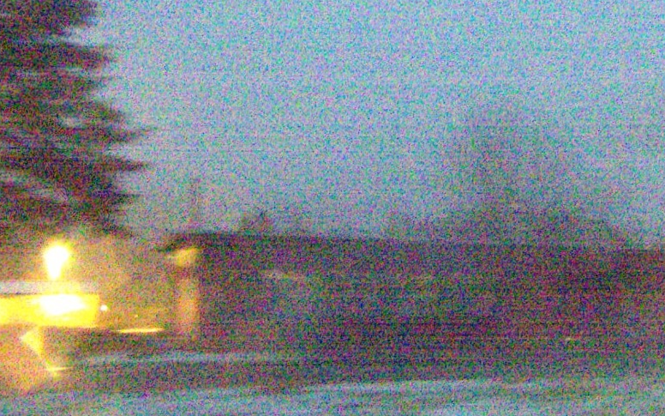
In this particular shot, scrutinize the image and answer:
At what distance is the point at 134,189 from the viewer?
30922mm

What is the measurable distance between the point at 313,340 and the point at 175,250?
7.38 m

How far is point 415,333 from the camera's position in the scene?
3390 cm

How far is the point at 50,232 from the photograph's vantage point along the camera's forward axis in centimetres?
3333

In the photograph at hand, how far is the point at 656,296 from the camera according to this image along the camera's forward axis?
123 ft

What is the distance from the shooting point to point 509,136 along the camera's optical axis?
4489 cm

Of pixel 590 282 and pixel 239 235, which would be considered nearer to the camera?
pixel 239 235

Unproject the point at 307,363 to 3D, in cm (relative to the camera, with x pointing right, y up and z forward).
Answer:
(-71, -420, 2365)

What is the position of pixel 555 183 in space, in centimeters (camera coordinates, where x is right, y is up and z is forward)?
(1251, 133, 4660)

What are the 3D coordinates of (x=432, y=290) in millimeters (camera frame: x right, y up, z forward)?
(4149, -3262, 34458)

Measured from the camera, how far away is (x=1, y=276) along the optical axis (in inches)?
2068

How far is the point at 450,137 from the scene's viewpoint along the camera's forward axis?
46637 mm

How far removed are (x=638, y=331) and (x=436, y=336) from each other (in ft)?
34.2

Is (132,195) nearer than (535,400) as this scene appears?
No

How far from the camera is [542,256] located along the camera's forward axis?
117 ft

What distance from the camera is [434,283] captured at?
41668mm

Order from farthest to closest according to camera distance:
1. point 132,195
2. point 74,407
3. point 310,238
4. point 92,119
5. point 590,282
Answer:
point 590,282, point 310,238, point 132,195, point 92,119, point 74,407

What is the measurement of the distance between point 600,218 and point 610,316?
2180cm

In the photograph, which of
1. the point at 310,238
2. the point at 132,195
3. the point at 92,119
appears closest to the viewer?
the point at 92,119

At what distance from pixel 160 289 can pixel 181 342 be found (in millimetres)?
38711

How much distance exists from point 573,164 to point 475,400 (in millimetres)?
35304

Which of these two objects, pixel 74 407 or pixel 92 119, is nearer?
pixel 74 407

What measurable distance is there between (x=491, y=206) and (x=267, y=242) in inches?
680
